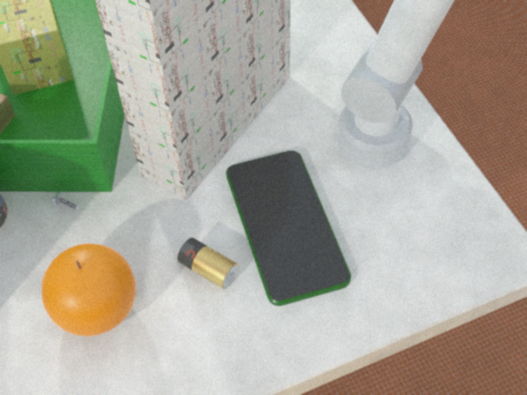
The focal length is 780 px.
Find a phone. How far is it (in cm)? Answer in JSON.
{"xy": [286, 228], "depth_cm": 71.9}
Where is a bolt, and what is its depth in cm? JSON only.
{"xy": [60, 199], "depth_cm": 74.5}
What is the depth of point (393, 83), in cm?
67.9
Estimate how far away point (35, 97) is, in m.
0.828
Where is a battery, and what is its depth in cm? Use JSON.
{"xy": [207, 262], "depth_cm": 68.0}
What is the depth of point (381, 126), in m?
0.733
